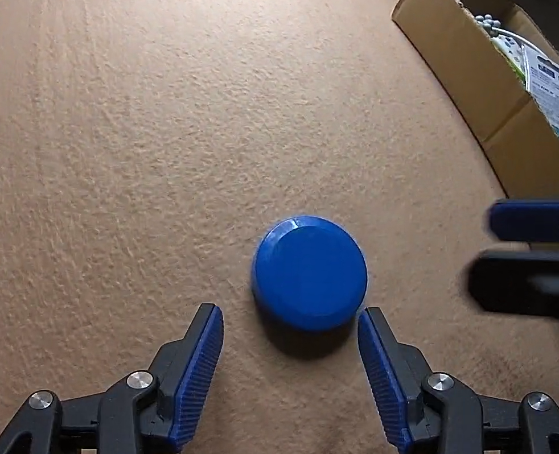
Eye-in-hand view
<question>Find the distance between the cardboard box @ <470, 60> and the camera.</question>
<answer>20.9 cm.</answer>
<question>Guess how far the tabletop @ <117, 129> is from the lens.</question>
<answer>15.9 cm.</answer>
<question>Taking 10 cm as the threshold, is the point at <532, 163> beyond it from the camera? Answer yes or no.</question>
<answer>Yes.</answer>
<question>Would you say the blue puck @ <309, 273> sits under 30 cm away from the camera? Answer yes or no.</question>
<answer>Yes.</answer>
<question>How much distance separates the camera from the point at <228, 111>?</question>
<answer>18.0 cm.</answer>
